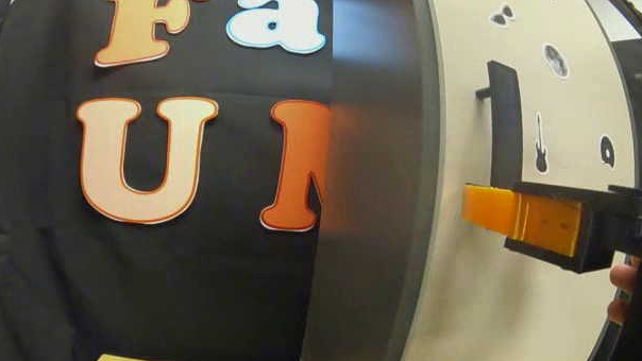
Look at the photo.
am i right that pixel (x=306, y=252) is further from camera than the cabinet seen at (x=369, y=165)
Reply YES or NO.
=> YES
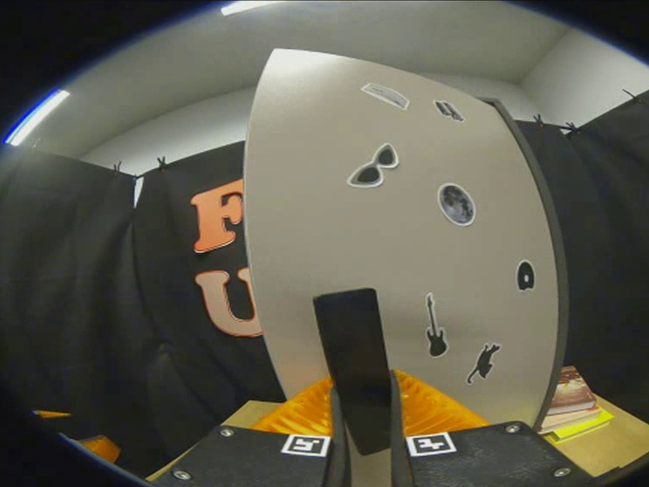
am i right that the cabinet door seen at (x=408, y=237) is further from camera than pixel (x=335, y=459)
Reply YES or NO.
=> YES
